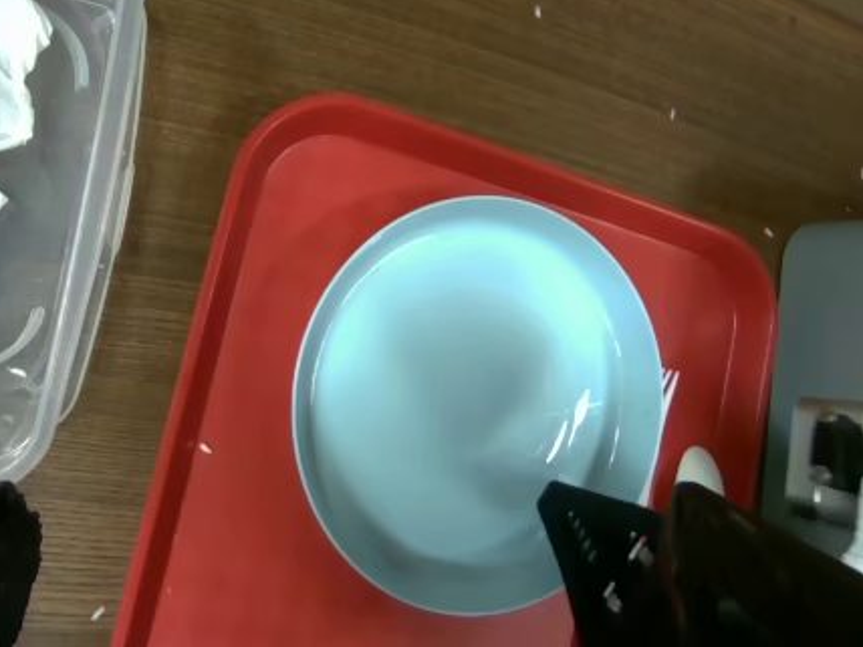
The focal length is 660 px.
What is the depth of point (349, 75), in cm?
30.3
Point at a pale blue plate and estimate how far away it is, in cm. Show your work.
Location: (480, 371)
Opposite edges: (343, 552), (603, 250)
Size in the image = sqrt((603 - 343)^2 + (552 - 250)^2) = 399 px
Actual size ≈ 18.3 cm
Distance = focal length * actual size / size in the image = 660 * 18.3 / 399 = 30.3 cm
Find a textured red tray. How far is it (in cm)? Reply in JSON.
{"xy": [242, 579], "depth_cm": 27.6}
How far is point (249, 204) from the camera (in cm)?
27.8
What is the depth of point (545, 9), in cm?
33.6
